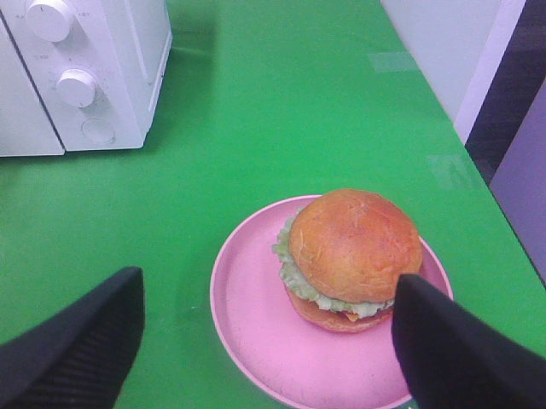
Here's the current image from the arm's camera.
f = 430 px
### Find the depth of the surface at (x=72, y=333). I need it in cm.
7.8 cm

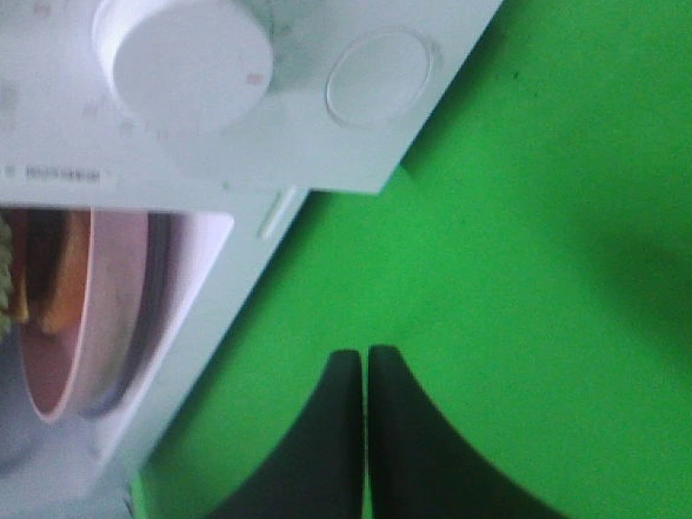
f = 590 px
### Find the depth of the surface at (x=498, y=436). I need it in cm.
19.0 cm

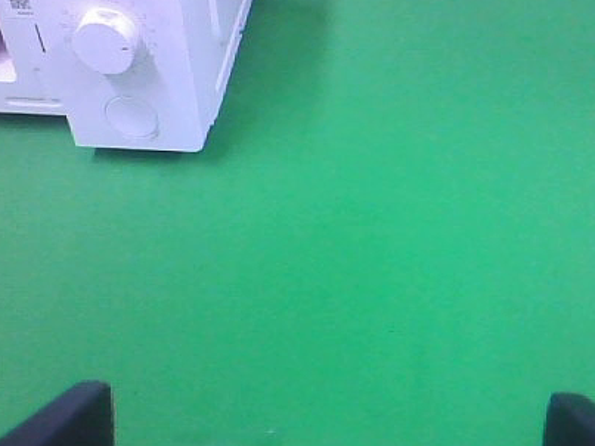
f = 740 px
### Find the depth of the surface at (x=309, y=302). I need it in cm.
44.5 cm

